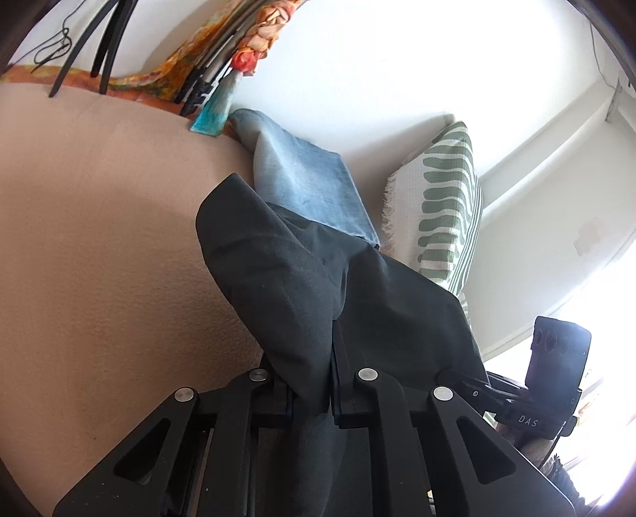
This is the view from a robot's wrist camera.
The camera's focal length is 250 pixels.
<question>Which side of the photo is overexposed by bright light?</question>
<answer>the right side</answer>
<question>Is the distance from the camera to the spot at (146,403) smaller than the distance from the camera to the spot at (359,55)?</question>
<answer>Yes.</answer>
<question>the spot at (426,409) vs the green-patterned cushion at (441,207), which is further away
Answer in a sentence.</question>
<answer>For the spot at (426,409) versus the green-patterned cushion at (441,207), the deeper object is the green-patterned cushion at (441,207).</answer>
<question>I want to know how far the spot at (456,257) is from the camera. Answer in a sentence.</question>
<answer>From where the picture was taken, the spot at (456,257) is about 61.6 centimetres away.</answer>
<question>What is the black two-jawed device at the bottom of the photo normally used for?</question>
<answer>gripping and picking up objects</answer>
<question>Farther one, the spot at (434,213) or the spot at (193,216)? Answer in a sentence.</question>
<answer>For the spot at (434,213) versus the spot at (193,216), the deeper object is the spot at (434,213).</answer>
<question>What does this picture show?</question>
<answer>A black gripper holds a piece of dark cloth near a beige, soft-looking surface, with a blue denim-like item and a green-and-white patterned cushion behind it.</answer>
